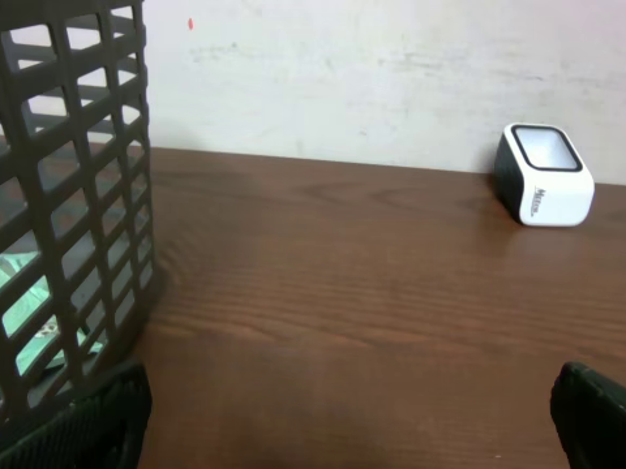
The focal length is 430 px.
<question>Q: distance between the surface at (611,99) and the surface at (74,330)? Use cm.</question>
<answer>65.6 cm</answer>
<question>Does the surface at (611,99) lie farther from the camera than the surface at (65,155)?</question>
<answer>Yep</answer>
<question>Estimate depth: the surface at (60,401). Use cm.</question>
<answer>7.8 cm</answer>
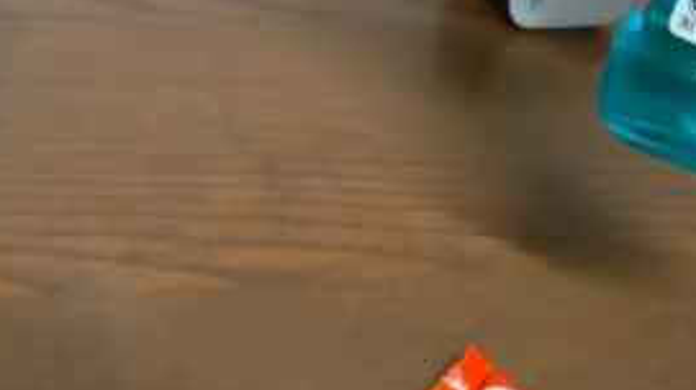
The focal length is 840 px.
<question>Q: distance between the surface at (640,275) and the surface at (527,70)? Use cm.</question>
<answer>16.4 cm</answer>
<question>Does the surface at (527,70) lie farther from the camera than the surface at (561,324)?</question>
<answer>Yep</answer>
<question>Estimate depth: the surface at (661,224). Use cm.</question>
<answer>38.2 cm</answer>
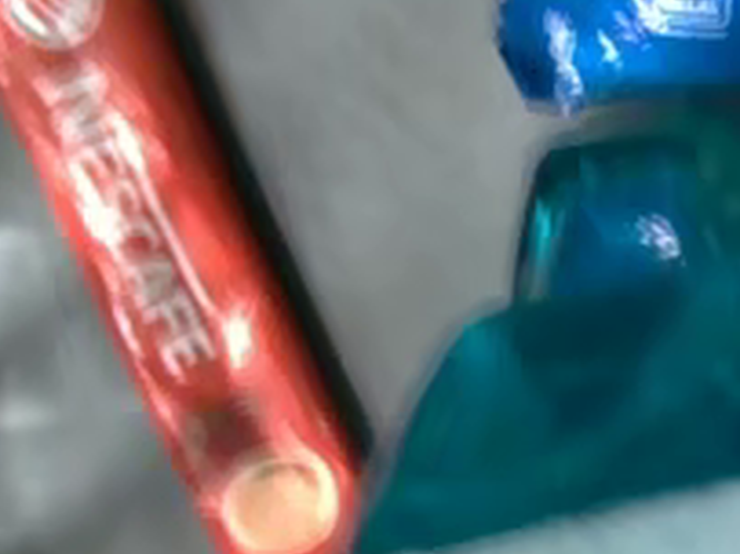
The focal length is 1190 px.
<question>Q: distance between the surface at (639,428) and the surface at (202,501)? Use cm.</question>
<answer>14.2 cm</answer>
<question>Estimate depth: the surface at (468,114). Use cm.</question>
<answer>18.0 cm</answer>
